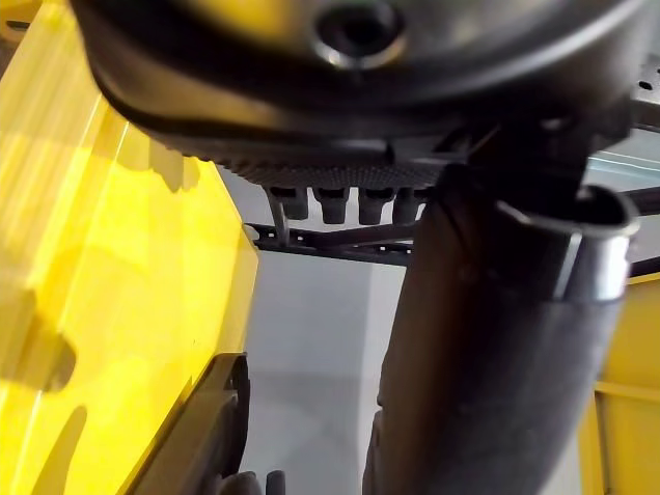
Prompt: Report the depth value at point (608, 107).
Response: approximately 1.9 inches

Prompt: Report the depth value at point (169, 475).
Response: approximately 3.7 inches

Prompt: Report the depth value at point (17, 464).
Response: approximately 4.4 inches

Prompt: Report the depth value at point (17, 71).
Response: approximately 5.5 inches

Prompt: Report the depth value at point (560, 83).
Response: approximately 1.7 inches

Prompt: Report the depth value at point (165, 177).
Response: approximately 8.5 inches

